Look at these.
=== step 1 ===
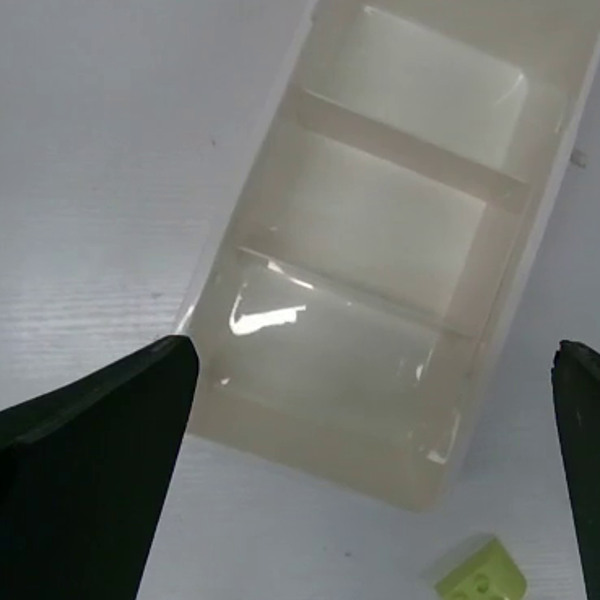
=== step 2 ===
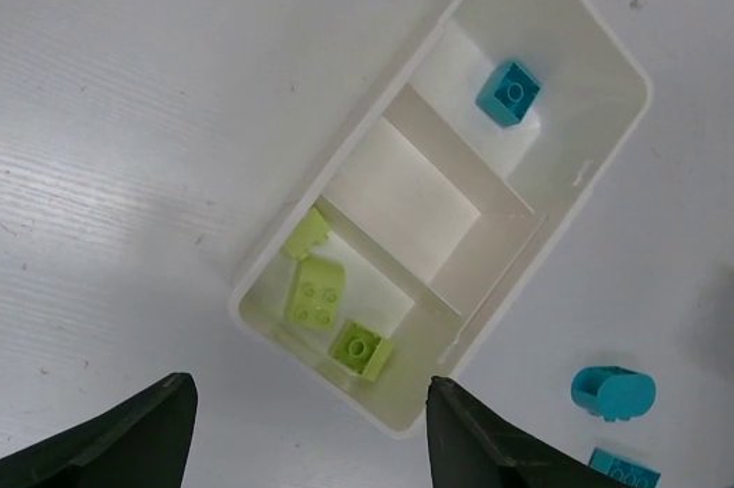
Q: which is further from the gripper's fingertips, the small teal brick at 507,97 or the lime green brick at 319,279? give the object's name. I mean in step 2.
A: small teal brick
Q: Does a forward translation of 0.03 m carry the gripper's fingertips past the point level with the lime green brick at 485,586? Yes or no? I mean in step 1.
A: Yes
